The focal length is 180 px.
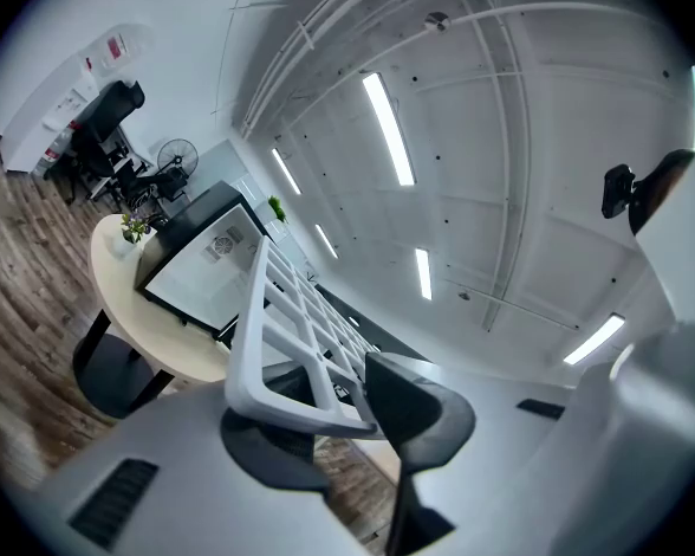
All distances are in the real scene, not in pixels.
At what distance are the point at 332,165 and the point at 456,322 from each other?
447.9cm

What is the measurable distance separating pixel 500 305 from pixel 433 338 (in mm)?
1585

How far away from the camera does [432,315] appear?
13.263 ft

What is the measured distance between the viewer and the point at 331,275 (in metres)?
6.102

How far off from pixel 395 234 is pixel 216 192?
3604mm

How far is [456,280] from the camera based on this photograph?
10.852 feet

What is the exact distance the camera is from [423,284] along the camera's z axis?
9.441ft

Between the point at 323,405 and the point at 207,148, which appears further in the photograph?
the point at 207,148

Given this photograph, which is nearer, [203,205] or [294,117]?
[203,205]

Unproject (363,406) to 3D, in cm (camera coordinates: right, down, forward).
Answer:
(0.9, 7.3, 8.9)

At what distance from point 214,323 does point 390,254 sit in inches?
162.37

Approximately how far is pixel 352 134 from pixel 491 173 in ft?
7.401

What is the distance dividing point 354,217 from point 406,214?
1.565m

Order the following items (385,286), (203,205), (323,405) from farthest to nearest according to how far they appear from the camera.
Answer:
(385,286) > (203,205) > (323,405)

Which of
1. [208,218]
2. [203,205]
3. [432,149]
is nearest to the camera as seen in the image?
[208,218]

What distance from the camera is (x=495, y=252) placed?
227.4 centimetres

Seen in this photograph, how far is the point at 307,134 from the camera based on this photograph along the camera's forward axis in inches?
124.71

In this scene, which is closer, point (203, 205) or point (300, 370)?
point (300, 370)

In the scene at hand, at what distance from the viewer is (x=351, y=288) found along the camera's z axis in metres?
5.572

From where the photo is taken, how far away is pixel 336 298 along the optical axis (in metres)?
5.441

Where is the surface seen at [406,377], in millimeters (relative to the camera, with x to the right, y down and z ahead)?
(26, 45, 73)

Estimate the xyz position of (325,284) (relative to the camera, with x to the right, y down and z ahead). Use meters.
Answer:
(-0.727, 0.220, 5.879)

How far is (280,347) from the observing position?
0.074m
